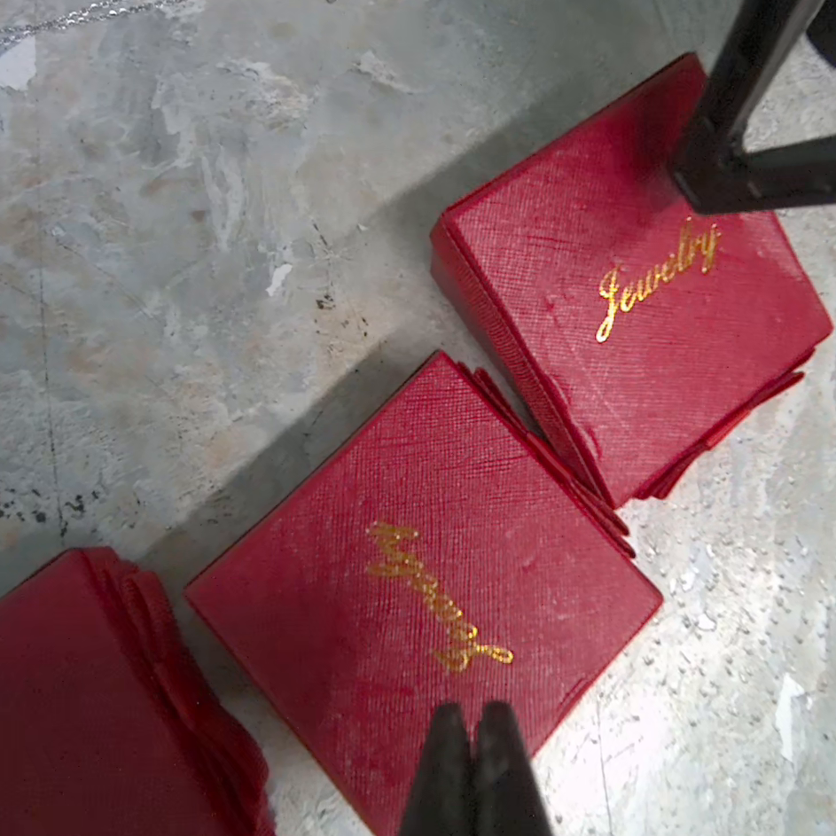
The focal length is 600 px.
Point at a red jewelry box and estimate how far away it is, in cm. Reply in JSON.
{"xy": [647, 316], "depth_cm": 16.3}
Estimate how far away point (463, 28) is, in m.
0.221
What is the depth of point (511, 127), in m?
0.214
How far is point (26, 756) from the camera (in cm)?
12.9
